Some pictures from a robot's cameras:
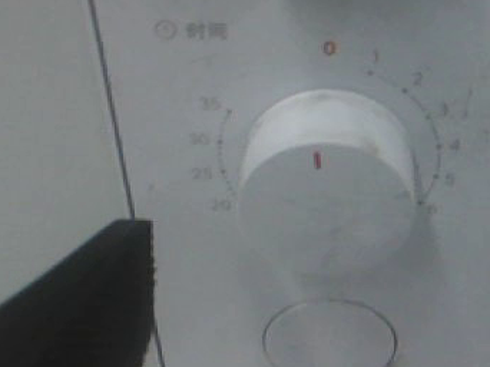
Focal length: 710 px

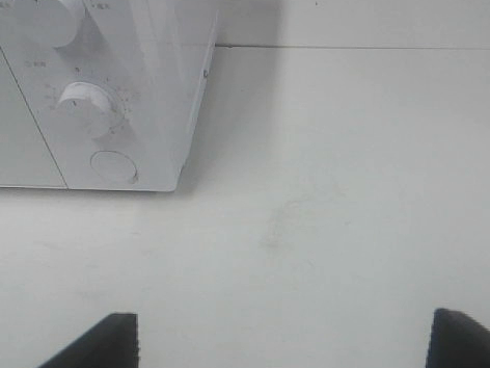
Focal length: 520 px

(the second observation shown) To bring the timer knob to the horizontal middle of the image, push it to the right.
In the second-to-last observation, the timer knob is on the right.
